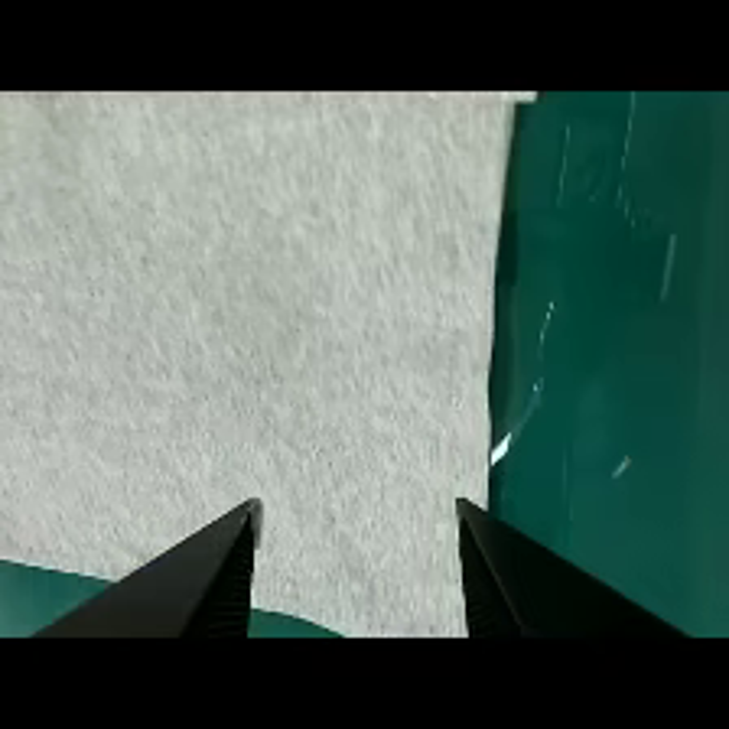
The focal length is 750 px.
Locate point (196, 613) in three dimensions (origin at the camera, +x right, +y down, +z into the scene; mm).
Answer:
(-19, 33, 118)

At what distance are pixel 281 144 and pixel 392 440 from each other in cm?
11.4

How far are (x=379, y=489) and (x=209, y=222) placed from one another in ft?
0.393

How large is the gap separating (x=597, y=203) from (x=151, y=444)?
7.59 inches

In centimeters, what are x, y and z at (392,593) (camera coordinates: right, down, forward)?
(3.1, 7.9, 31.0)

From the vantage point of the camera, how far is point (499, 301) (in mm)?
254

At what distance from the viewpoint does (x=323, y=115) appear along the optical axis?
0.246 m

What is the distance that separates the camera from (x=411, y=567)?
0.303m

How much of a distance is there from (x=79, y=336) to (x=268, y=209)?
0.097m

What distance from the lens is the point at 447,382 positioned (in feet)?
0.885

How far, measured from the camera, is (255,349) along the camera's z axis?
0.284 meters

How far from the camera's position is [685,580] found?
276 millimetres

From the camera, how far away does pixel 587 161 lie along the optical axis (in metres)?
0.231

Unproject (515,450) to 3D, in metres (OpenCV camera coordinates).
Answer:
(0.073, 0.017, 0.272)

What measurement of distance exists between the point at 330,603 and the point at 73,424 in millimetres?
134

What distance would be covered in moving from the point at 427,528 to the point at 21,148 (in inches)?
8.34

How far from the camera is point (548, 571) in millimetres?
130

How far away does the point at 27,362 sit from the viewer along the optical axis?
12.34 inches
